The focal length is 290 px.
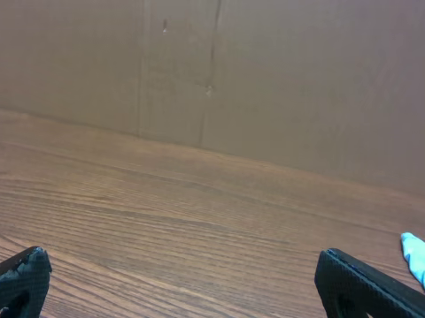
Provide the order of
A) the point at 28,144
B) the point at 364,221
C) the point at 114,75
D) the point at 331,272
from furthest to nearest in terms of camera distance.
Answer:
the point at 114,75 > the point at 28,144 > the point at 364,221 > the point at 331,272

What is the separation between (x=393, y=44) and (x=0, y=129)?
776 millimetres

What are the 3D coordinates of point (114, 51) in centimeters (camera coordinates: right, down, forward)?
(-20.6, -22.6, 58.3)

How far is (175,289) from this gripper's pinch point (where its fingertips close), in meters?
0.231

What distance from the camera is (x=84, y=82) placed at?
0.622m

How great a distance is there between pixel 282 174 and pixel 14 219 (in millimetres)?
465

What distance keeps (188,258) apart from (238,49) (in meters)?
0.394

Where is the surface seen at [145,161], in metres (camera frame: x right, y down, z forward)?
(-0.131, 0.004, 0.549)

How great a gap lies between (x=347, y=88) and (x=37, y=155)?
1.919ft

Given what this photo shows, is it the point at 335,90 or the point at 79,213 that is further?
the point at 335,90

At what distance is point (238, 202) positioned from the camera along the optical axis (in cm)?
47.5

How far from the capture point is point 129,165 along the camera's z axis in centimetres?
52.4

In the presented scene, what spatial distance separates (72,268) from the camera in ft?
0.974

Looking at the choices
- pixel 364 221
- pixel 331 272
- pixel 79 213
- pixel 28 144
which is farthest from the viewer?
pixel 28 144

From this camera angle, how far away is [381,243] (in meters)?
0.437

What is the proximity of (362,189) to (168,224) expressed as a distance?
15.73 inches

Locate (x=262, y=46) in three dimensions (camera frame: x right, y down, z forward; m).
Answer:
(0.091, -0.208, 0.540)

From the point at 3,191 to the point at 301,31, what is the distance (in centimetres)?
55.4

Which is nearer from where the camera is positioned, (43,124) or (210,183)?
(210,183)

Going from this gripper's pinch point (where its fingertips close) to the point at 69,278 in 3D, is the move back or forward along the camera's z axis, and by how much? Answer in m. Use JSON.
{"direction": "forward", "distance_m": 0.191}

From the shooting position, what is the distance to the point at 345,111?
0.567 m

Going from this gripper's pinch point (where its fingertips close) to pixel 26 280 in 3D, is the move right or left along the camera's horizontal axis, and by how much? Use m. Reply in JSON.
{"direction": "left", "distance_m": 0.043}

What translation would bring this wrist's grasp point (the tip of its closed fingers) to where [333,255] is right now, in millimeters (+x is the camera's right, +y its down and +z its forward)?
(47, -5, -3)

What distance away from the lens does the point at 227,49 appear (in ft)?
1.808

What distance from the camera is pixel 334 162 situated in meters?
0.611

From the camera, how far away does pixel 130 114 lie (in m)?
0.637

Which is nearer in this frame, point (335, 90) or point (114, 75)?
point (335, 90)
